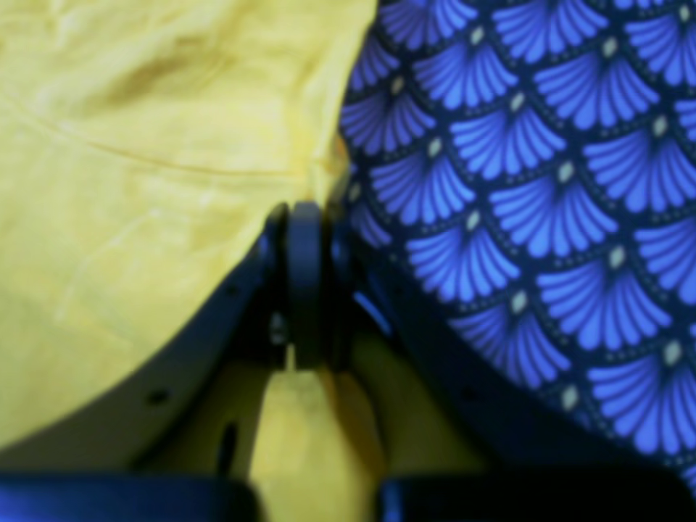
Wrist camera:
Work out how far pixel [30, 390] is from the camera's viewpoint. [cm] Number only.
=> 12.8
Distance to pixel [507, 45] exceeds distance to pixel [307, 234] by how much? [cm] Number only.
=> 3.4
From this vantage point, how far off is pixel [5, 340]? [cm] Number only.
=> 13.3
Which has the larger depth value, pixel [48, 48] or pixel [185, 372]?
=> pixel [48, 48]
